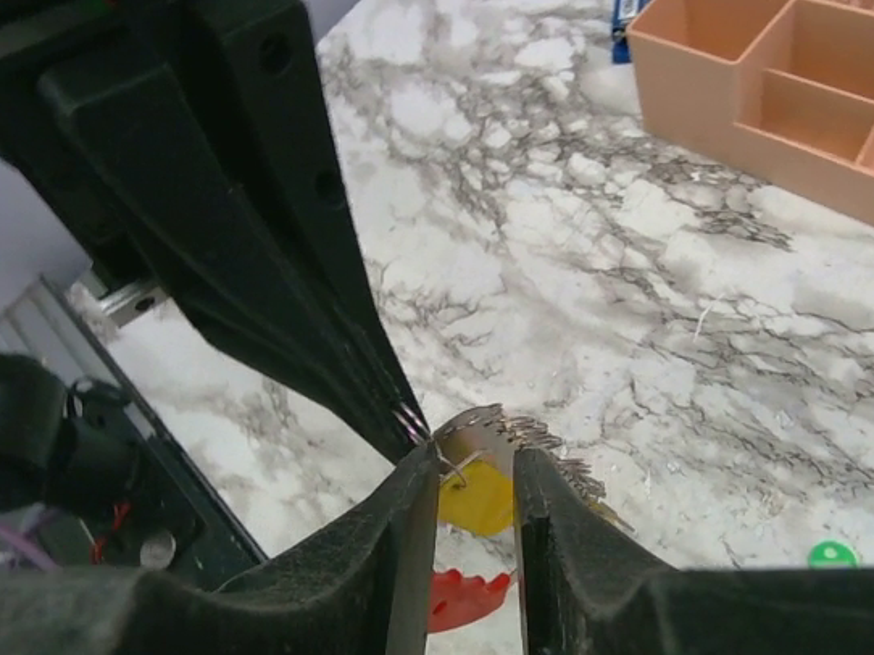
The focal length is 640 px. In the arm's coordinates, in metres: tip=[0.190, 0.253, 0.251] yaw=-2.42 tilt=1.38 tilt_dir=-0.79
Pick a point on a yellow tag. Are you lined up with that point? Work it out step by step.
Yellow tag: at (478, 507)
Going straight down, the gripper lands at: (616, 606)
Error right in the image: about -0.017 m
Error up in the image: about 0.004 m
Image right, in the arm's axes = (cos(yaw), sin(yaw)) = (cos(-2.42), sin(-2.42)) = (-0.751, -0.661)
Image up, in the arm's axes = (-sin(yaw), cos(yaw)) = (0.661, -0.751)
Move = error right * image right + error up * image up = -0.017 * (-0.751, -0.661) + 0.004 * (0.661, -0.751) = (0.015, 0.008) m
Target = tip + move = (0.190, 0.253) + (0.015, 0.008) = (0.205, 0.261) m
Distance to move = sqrt(0.015^2 + 0.008^2) = 0.017 m
Lined up (within 0.02 m)? 0.017 < 0.02, so yes
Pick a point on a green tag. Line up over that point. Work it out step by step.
Green tag: at (829, 554)
Going straight down, the gripper lands at: (616, 606)
Error right in the image: about 0.113 m
Error up in the image: about 0.018 m
Image right, in the arm's axes = (cos(yaw), sin(yaw)) = (cos(-2.42), sin(-2.42)) = (-0.751, -0.661)
Image up, in the arm's axes = (-sin(yaw), cos(yaw)) = (0.661, -0.751)
Move = error right * image right + error up * image up = 0.113 * (-0.751, -0.661) + 0.018 * (0.661, -0.751) = (-0.073, -0.088) m
Target = tip + move = (0.190, 0.253) + (-0.073, -0.088) = (0.117, 0.165) m
Distance to move = sqrt((-0.073)^2 + (-0.088)^2) = 0.114 m
Lined up before moving (within 0.02 m)? 0.114 >= 0.02, so no
